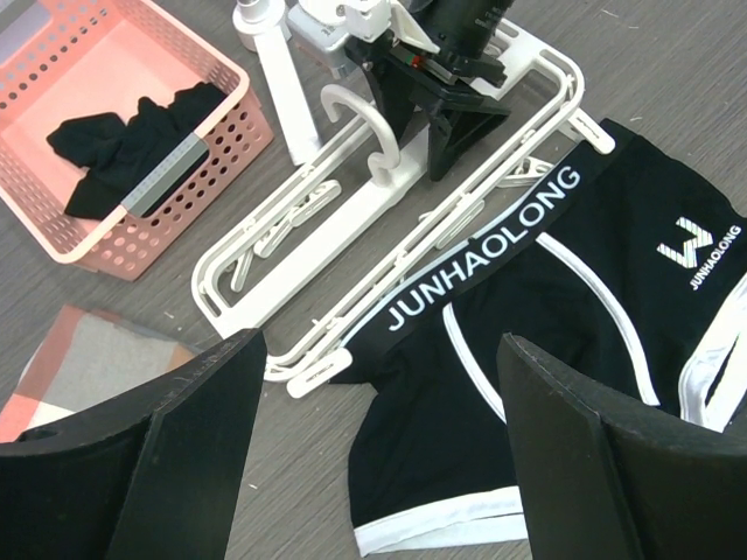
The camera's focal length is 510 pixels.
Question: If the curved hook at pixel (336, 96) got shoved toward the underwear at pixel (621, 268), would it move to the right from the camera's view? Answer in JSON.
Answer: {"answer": "yes"}

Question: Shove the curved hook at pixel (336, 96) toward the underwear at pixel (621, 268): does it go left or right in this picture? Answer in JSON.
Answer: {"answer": "right"}

